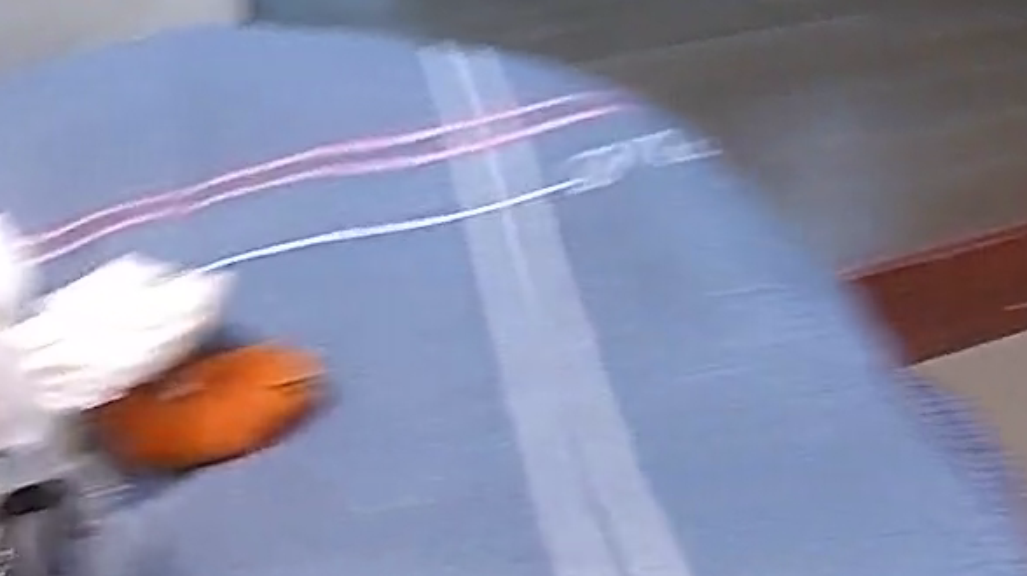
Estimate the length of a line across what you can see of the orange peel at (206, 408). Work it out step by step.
Actual size ~ 3.0 cm
Edge pixels: (187, 360), (227, 462)
Apparent size = sqrt((227 - 187)**2 + (462 - 360)**2) = 110 px
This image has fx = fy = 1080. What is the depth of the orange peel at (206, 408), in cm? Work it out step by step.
Depth = focal length * actual size / apparent size = 1080 * 3.0 / 110 = 29.5 cm
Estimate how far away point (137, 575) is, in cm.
25.0
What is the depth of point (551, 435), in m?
0.258
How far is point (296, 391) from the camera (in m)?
0.286
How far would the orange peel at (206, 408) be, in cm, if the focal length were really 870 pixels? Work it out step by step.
Depth = focal length * actual size / apparent size = 870 * 3.0 / 110 = 23.7 cm
